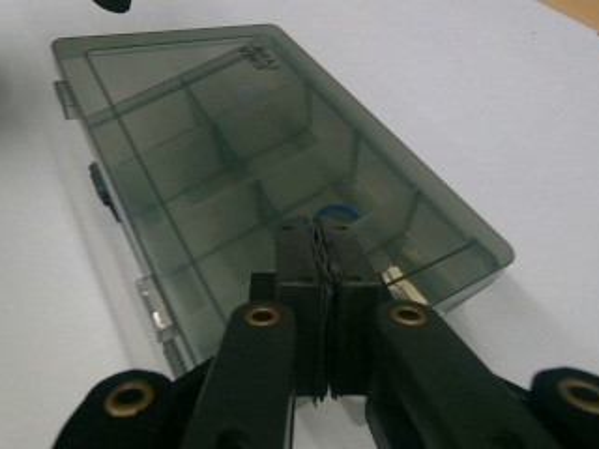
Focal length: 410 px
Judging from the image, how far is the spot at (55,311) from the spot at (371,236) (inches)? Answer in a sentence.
Taking depth into account, the spot at (55,311) and the spot at (371,236) are 6.8 inches apart.
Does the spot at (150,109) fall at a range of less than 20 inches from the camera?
Yes
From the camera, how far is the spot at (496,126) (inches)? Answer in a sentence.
From the viewpoint of this photo, the spot at (496,126) is 10.4 inches away.
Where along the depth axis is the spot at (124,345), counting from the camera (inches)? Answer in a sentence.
In this image, the depth of the spot at (124,345) is roughly 8.0 inches.
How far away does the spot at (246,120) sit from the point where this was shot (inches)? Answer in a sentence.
The picture puts the spot at (246,120) at a depth of 9.2 inches.
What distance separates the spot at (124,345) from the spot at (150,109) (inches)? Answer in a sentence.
The actual distance between the spot at (124,345) and the spot at (150,109) is close to 5.3 inches.
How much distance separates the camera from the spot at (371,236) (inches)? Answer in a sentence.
In this image, the depth of the spot at (371,236) is roughly 8.0 inches.
